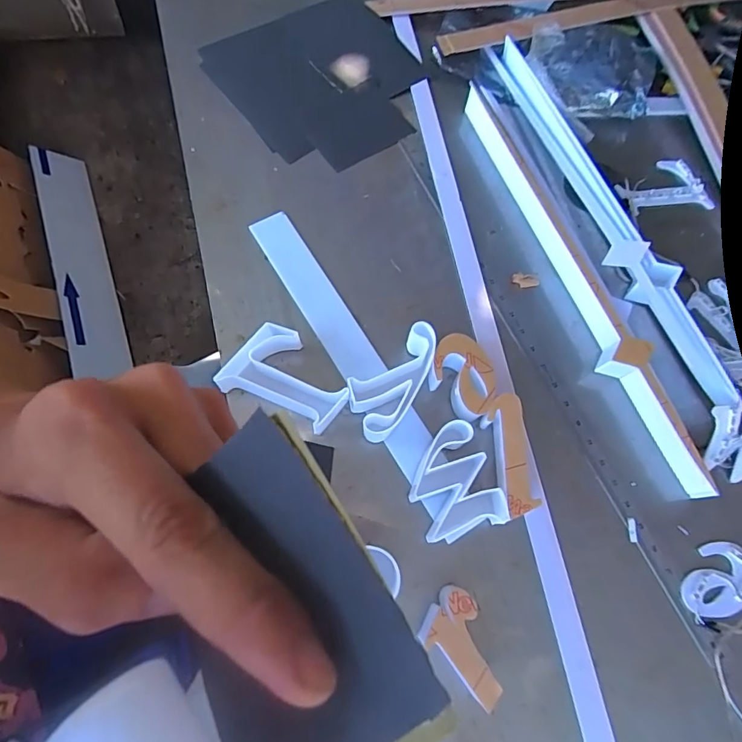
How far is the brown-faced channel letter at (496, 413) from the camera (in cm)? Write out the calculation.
Edges: (440, 341), (540, 504)
Physical size ≈ 21.3 cm
Size in the image = √((540 − 440)² + (504 − 341)²) = 191 px
Focal length ≈ 470 px
Distance = focal length × physical size / size in the image = 470 × 21.3 / 191 = 52.4 cm
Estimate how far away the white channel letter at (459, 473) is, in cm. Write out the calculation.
Edges: (450, 421), (494, 525)
Physical size ≈ 11.9 cm
Size in the image = √((494 − 450)² + (525 − 421)²) = 113 px
Distance = focal length × physical size / size in the image = 470 × 11.9 / 113 = 49.5 cm
